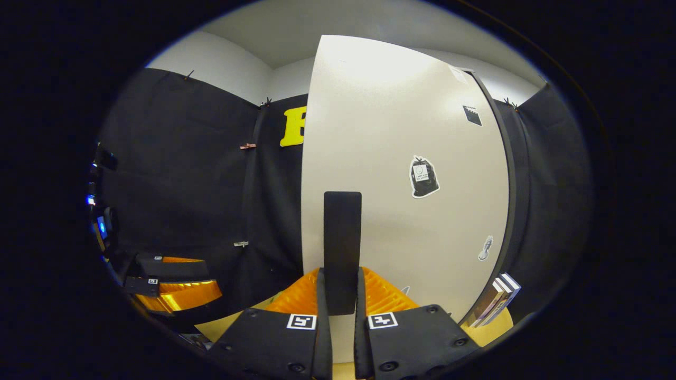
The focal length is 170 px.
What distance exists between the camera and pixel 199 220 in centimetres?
62.8

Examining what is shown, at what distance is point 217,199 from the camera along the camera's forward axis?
739mm

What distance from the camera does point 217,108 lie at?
2.322ft

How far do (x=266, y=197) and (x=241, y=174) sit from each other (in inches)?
9.01

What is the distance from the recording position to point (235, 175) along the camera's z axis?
0.853 metres

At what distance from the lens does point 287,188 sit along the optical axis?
35.88 inches

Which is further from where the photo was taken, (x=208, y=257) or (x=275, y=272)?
(x=275, y=272)

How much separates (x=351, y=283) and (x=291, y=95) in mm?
1317

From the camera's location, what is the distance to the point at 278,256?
904 millimetres

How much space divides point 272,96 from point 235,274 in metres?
1.454

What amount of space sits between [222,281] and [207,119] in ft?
3.485

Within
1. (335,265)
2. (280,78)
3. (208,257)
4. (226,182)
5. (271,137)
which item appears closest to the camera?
(335,265)

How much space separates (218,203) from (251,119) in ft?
2.288

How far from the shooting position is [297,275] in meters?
0.901

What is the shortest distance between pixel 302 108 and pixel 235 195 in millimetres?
714

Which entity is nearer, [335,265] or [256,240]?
[335,265]

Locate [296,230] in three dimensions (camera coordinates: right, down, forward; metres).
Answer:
(-0.239, 0.230, 0.901)

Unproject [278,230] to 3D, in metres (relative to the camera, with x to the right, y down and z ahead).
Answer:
(-0.350, 0.241, 0.908)

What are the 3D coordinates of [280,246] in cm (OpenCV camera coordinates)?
(-35.1, 35.1, 91.6)

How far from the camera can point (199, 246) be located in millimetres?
602

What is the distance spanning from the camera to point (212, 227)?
2.259 ft

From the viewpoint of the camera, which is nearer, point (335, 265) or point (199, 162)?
point (335, 265)

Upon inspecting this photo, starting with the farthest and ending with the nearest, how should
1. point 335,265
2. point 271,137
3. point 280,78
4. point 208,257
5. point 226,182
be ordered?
point 280,78, point 271,137, point 226,182, point 208,257, point 335,265
